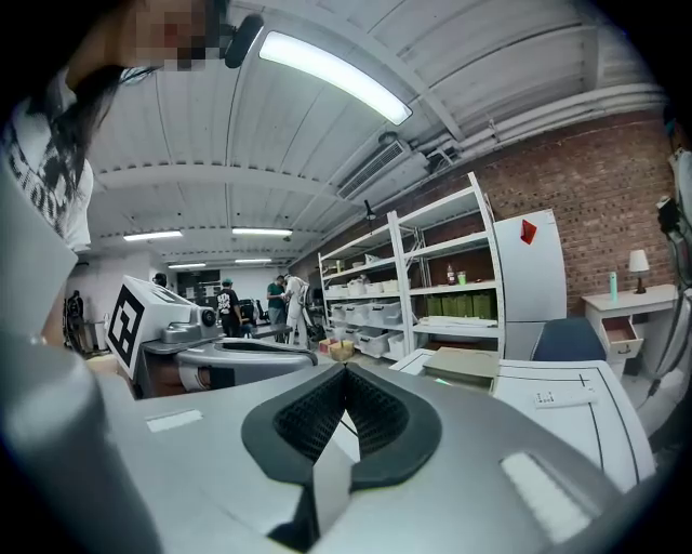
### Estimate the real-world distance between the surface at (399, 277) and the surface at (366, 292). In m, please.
About 0.76 m

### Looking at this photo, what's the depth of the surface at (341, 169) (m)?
About 1.86 m

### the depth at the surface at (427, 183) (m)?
About 2.08 m

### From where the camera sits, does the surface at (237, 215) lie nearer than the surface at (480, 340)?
Nope

